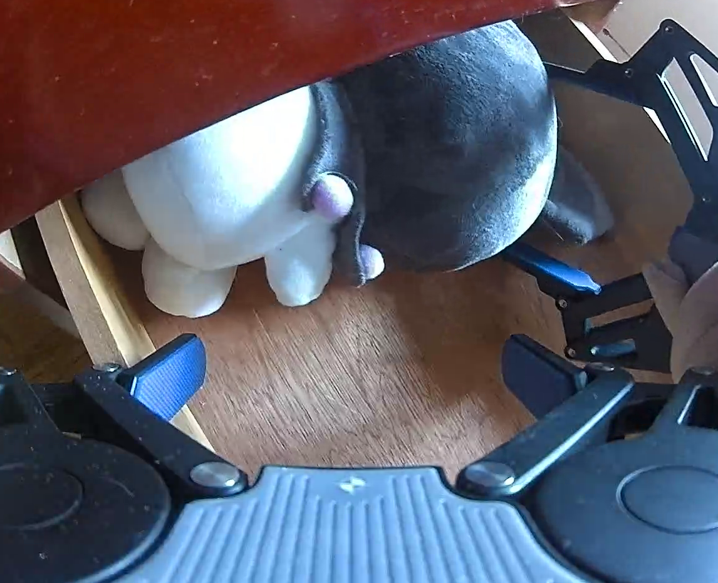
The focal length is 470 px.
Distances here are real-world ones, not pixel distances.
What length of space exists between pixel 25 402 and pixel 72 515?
0.037 meters

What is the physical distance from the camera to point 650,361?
219 millimetres

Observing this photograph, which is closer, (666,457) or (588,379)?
(666,457)

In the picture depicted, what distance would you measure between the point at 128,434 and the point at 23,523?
1.20 inches

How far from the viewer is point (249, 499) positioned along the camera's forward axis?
61 millimetres

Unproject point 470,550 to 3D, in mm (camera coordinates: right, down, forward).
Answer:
(14, 33, 52)

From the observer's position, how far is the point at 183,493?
6.7cm

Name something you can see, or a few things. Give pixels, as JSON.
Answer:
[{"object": "open wooden drawer", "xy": [344, 355]}]

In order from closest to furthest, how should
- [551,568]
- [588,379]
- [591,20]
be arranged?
[551,568] < [588,379] < [591,20]

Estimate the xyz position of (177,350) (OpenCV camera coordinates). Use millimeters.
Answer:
(-52, 18, 127)

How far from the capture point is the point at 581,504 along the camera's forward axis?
5.7 cm

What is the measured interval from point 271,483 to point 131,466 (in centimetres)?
2.2

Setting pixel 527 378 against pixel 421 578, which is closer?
pixel 421 578

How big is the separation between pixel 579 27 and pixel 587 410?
0.950ft

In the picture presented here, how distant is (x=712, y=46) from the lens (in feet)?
1.628

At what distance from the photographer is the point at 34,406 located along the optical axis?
73 mm

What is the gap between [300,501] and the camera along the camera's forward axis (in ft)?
0.203

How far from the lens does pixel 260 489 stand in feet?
0.208
